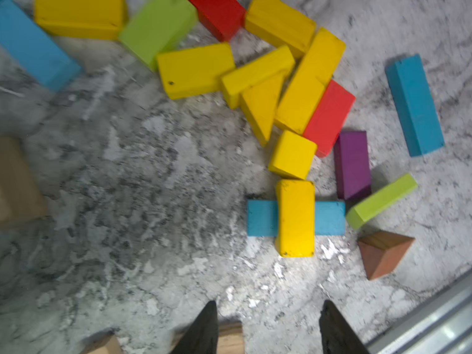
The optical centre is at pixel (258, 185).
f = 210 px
### Report the 3D vector pointing from the gripper's fingertips to the yellow bar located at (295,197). Axes: x right, y down, z forward. Units: cm.
(2.4, -4.6, 7.0)

